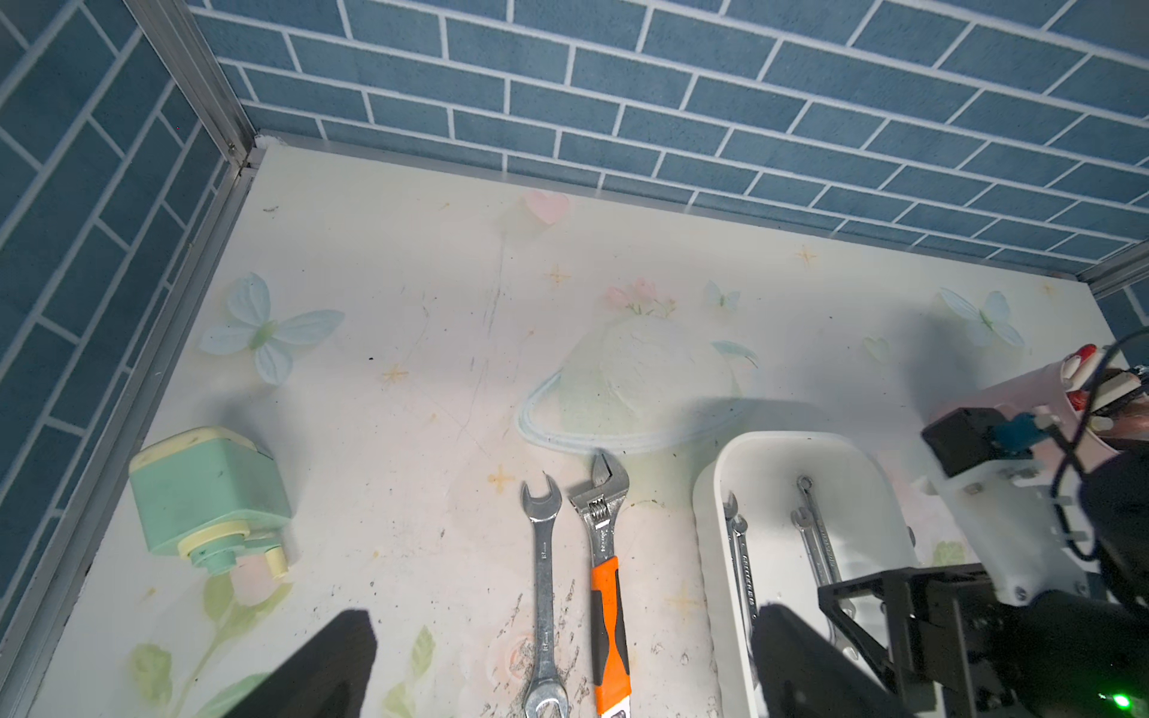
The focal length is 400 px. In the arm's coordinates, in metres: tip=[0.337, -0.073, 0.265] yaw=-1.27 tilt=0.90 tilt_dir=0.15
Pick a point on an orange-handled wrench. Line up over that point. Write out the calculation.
Orange-handled wrench: at (600, 502)
Spot straight below the gripper: (505, 583)
Offset right in the image ≈ 0.078 m
Offset up in the image ≈ 0.060 m
Image right, in the arm's axes = (cos(yaw), sin(yaw)) = (cos(-1.27), sin(-1.27)) = (0.296, -0.955)
Image up, in the arm's axes = (-sin(yaw), cos(yaw)) = (0.955, 0.296)
Move = offset right × image right + offset up × image up = 0.078 × (0.296, -0.955) + 0.060 × (0.955, 0.296) = (0.080, -0.057) m
New position = tip + move = (0.337, -0.073) + (0.080, -0.057) = (0.417, -0.130) m
Length of the move = √(0.080² + (-0.057)²) = 0.098 m
Lined up before moving (within 0.02 m)? 0.098 ≥ 0.02, so no
